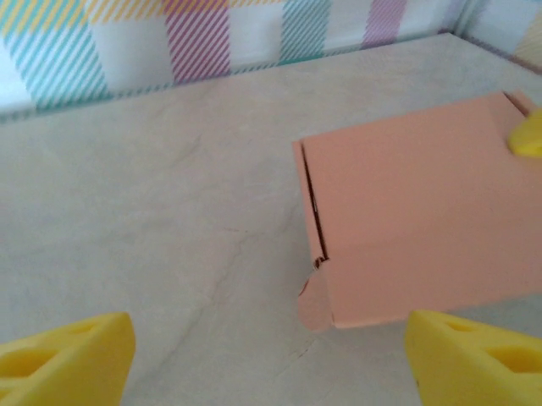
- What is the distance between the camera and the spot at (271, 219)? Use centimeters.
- About 30.1 cm.
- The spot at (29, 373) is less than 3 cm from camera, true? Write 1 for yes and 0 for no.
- 0
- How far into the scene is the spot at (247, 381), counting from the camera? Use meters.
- About 0.209 m.
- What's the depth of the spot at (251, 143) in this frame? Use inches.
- About 14.7 in.
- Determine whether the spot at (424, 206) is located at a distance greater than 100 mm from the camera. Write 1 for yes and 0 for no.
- 1
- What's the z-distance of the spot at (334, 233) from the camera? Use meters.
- About 0.192 m.
